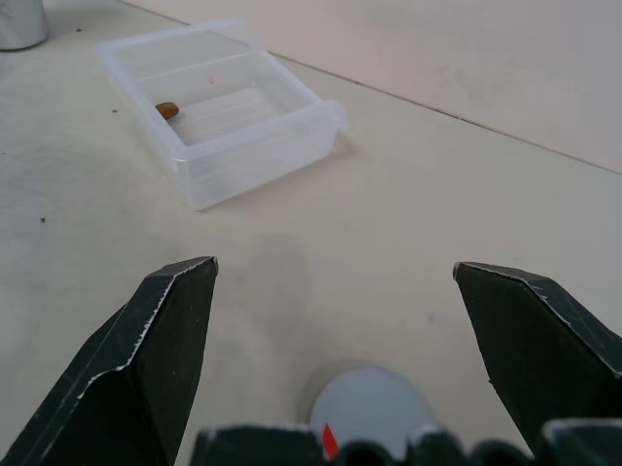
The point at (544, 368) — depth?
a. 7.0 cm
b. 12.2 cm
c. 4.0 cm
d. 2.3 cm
a
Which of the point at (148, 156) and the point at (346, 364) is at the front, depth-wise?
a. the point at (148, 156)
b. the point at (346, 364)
b
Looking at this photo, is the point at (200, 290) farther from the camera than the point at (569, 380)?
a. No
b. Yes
b
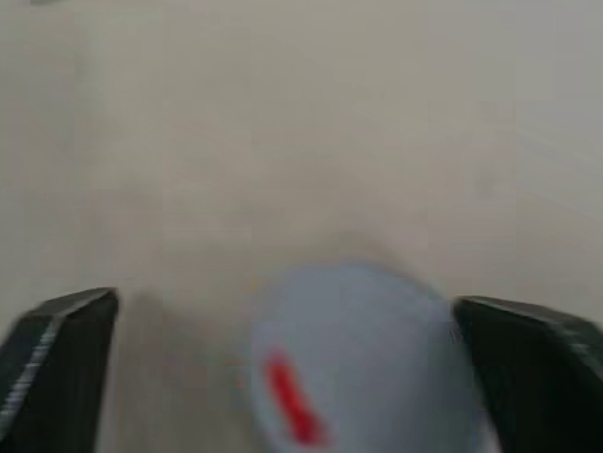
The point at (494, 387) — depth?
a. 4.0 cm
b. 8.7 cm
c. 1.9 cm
b
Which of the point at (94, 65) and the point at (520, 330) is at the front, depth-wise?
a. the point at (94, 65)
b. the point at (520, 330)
b
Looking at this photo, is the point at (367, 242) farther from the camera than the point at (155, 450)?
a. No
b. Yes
b
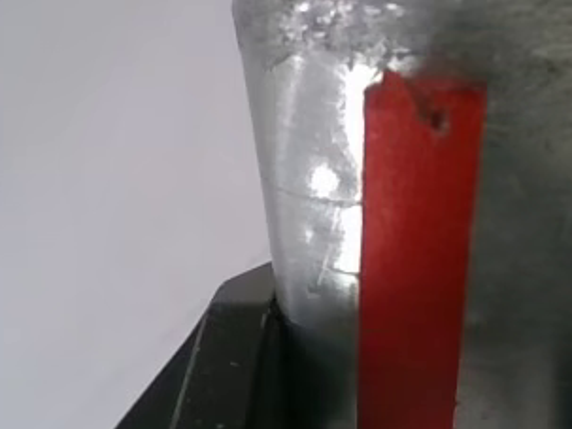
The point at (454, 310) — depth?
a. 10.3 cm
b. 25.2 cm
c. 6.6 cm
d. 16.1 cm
c
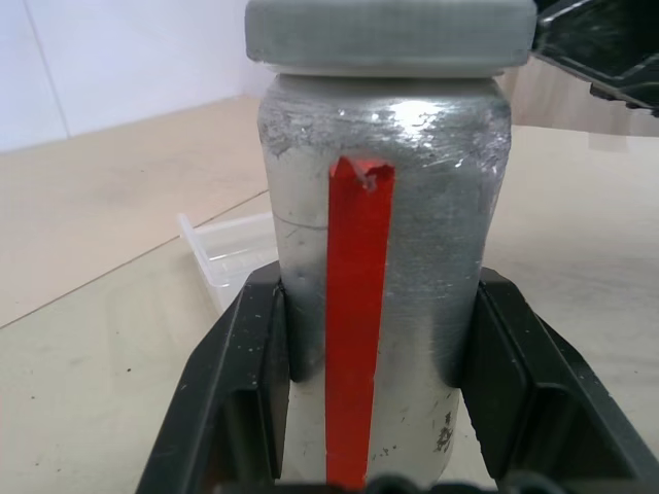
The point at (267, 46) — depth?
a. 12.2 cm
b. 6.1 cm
b
